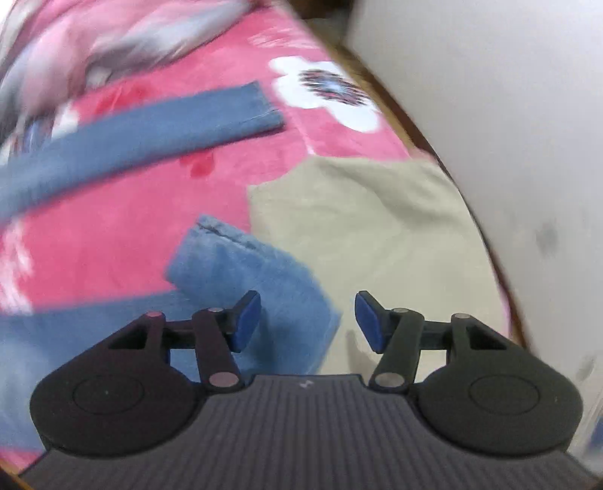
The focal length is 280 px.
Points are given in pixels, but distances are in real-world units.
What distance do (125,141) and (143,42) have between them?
0.292 metres

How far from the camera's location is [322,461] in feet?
0.121

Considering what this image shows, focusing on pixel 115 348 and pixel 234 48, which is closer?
pixel 115 348

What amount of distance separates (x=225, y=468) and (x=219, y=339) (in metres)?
0.046

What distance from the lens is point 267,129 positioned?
1.383ft

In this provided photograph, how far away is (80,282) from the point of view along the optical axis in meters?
0.244

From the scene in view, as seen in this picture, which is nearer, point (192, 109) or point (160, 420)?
point (160, 420)

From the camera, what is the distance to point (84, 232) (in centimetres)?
27.5

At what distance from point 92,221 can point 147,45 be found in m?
0.426

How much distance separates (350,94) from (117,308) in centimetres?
56.4

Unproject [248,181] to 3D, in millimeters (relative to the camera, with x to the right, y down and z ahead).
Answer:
(-76, -78, 361)

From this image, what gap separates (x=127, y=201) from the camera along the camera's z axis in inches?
12.22

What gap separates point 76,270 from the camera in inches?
9.82

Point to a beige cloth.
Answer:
(377, 233)

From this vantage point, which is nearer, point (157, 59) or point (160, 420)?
point (160, 420)

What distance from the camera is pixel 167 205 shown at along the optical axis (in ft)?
1.047

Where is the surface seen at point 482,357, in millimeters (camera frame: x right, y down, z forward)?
(47, 32, 60)

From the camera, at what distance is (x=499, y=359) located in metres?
0.058
